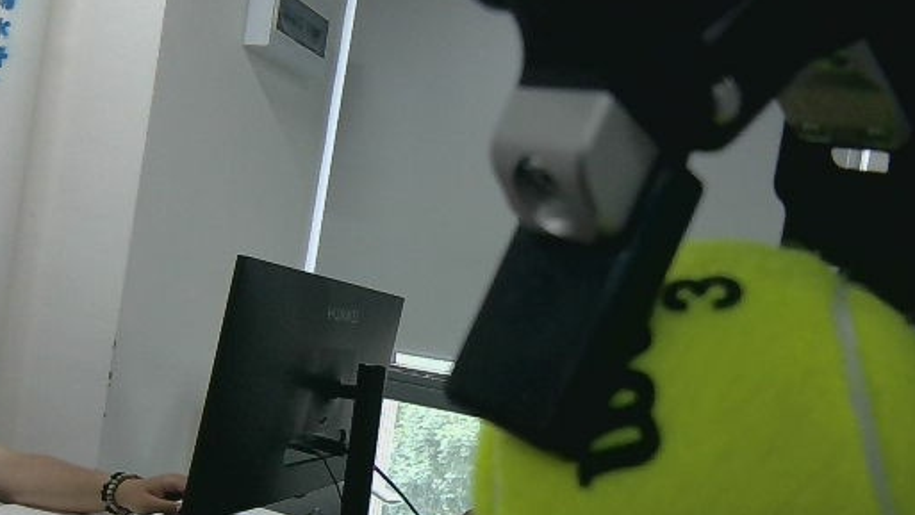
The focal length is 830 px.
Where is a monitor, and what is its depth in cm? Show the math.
Pixel: (305, 343)
Opposite edges: (275, 507), (313, 274)
Size in pixels = √((313 − 275)² + (507 − 274)²) = 236 px
Actual size ≈ 31.9 cm
Distance from the camera = focal length × actual size / size in pixels = 830 × 31.9 / 236 = 112.2 cm
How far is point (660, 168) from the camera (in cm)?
9.6
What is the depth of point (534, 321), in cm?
10.0
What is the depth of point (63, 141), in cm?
208.8
